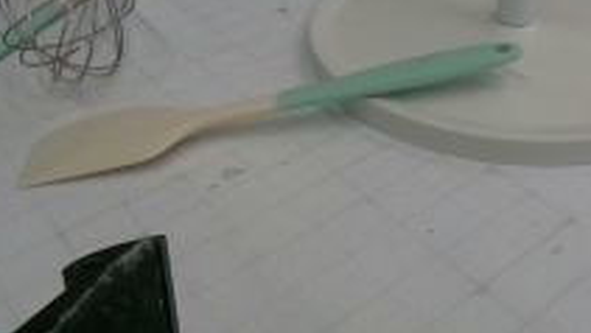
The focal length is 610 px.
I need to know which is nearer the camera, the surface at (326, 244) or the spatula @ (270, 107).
surface at (326, 244)
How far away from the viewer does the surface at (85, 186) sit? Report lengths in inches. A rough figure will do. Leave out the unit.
10
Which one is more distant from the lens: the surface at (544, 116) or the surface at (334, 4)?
surface at (334, 4)
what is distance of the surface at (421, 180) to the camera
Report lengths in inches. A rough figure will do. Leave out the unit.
9
